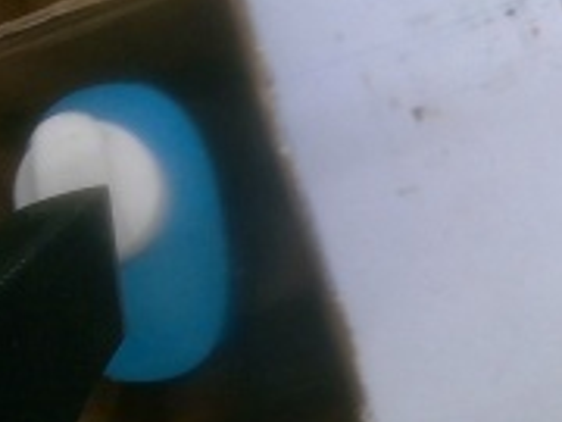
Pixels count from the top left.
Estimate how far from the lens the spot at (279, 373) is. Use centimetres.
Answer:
Roughly 33.7 cm from the viewpoint.
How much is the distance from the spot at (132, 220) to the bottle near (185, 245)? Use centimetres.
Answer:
The distance is about 2.3 cm.
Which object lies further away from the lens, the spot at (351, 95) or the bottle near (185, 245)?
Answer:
The farther one is the spot at (351, 95).
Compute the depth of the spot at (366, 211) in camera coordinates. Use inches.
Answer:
Looks like 13.7 in.
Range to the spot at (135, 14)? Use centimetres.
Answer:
I'd estimate 20.8 cm.
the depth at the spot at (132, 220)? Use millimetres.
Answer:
About 161 mm from the camera.
